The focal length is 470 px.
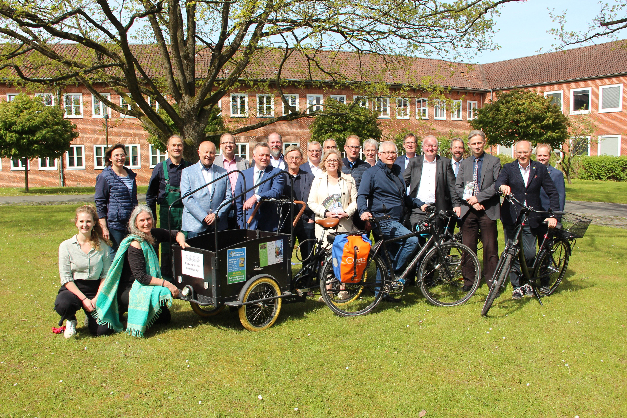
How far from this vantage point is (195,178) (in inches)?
224

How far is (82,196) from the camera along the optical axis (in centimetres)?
2327

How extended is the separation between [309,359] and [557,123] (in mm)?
26143

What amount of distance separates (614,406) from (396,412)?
157 centimetres

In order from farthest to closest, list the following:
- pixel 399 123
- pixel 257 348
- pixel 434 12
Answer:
pixel 399 123, pixel 434 12, pixel 257 348

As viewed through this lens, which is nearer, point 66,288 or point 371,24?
point 66,288

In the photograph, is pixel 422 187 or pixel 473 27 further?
pixel 473 27

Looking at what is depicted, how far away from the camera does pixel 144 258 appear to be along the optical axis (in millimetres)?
4781

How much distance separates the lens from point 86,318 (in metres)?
5.17

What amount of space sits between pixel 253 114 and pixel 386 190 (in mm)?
12655

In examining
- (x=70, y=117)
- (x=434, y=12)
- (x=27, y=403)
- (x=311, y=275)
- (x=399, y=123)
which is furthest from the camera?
(x=70, y=117)

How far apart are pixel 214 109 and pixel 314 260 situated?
1972 cm

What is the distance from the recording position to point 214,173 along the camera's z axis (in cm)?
579

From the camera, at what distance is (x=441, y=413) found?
331cm

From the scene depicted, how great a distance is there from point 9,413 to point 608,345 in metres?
5.07

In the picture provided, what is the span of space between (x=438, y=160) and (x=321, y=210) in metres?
1.83

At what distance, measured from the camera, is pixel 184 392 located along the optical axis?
359 cm

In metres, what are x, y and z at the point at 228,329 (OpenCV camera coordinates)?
(-0.88, 1.26, 4.95)

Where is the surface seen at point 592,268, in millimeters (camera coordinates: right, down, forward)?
(4510, 965, 7648)

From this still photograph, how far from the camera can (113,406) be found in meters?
3.40

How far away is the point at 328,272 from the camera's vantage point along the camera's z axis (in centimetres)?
523

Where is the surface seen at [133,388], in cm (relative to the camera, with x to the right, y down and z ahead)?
(-139, 139, 365)

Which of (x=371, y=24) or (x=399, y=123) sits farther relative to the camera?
(x=399, y=123)
